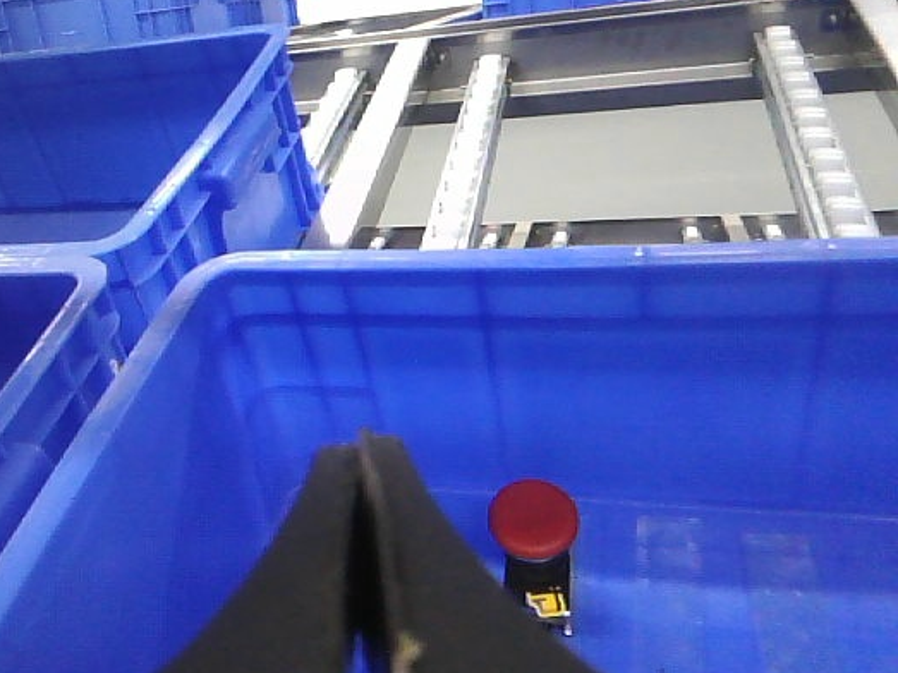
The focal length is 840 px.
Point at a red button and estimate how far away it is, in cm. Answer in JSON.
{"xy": [533, 515], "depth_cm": 35.7}
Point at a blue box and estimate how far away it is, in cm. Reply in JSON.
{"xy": [151, 157], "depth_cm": 76.3}
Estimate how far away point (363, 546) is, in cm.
9.3
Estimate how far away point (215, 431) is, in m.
0.407
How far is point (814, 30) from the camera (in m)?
0.845
